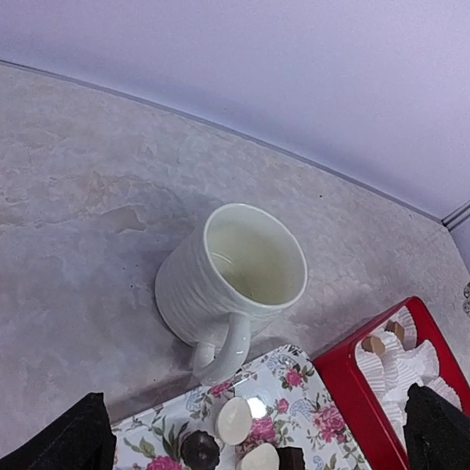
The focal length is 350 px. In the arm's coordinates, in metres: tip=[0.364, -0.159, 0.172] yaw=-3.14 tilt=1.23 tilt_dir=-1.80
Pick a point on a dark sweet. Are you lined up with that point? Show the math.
Dark sweet: pixel (200, 449)
Spot straight below the gripper: (128, 450)
Error right in the image ≈ 0.044 m
Error up in the image ≈ 0.006 m
Image right, in the arm's axes = (cos(yaw), sin(yaw)) = (cos(-3.14), sin(-3.14)) = (-1.000, -0.002)
Image up, in the arm's axes = (-sin(yaw), cos(yaw)) = (0.002, -1.000)
Move = error right × image right + error up × image up = 0.044 × (-1.000, -0.002) + 0.006 × (0.002, -1.000) = (-0.044, -0.006) m
Target = tip + move = (0.364, -0.159) + (-0.044, -0.006) = (0.320, -0.165) m
Distance to move = √((-0.044)² + (-0.006)²) = 0.044 m
Lined up (within 0.02 m)? 0.044 ≥ 0.02, so no
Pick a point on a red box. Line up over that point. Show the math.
Red box: pixel (359, 408)
Spot straight below the gripper: (128, 450)
Error right in the image ≈ 0.186 m
Error up in the image ≈ 0.044 m
Image right, in the arm's axes = (cos(yaw), sin(yaw)) = (cos(-3.14), sin(-3.14)) = (-1.000, -0.002)
Image up, in the arm's axes = (-sin(yaw), cos(yaw)) = (0.002, -1.000)
Move = error right × image right + error up × image up = 0.186 × (-1.000, -0.002) + 0.044 × (0.002, -1.000) = (-0.186, -0.044) m
Target = tip + move = (0.364, -0.159) + (-0.186, -0.044) = (0.178, -0.203) m
Distance to move = √((-0.186)² + (-0.044)²) = 0.191 m
Lined up before moving (within 0.02 m)? 0.191 ≥ 0.02, so no
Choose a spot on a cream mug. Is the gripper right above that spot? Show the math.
Cream mug: pixel (237, 271)
Spot straight below the gripper: (128, 450)
Error right in the image ≈ 0.068 m
Error up in the image ≈ 0.159 m
Image right, in the arm's axes = (cos(yaw), sin(yaw)) = (cos(-3.14), sin(-3.14)) = (-1.000, -0.002)
Image up, in the arm's axes = (-sin(yaw), cos(yaw)) = (0.002, -1.000)
Move = error right × image right + error up × image up = 0.068 × (-1.000, -0.002) + 0.159 × (0.002, -1.000) = (-0.068, -0.159) m
Target = tip + move = (0.364, -0.159) + (-0.068, -0.159) = (0.296, -0.318) m
Distance to move = √((-0.068)² + (-0.159)²) = 0.173 m
Lined up (within 0.02 m)? 0.173 ≥ 0.02, so no
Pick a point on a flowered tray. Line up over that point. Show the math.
Flowered tray: pixel (295, 413)
Spot straight below the gripper: (128, 450)
Error right in the image ≈ 0.142 m
Error up in the image ≈ 0.046 m
Image right, in the arm's axes = (cos(yaw), sin(yaw)) = (cos(-3.14), sin(-3.14)) = (-1.000, -0.002)
Image up, in the arm's axes = (-sin(yaw), cos(yaw)) = (0.002, -1.000)
Move = error right × image right + error up × image up = 0.142 × (-1.000, -0.002) + 0.046 × (0.002, -1.000) = (-0.142, -0.046) m
Target = tip + move = (0.364, -0.159) + (-0.142, -0.046) = (0.222, -0.205) m
Distance to move = √((-0.142)² + (-0.046)²) = 0.149 m
Lined up before moving (within 0.02 m)? 0.149 ≥ 0.02, so no
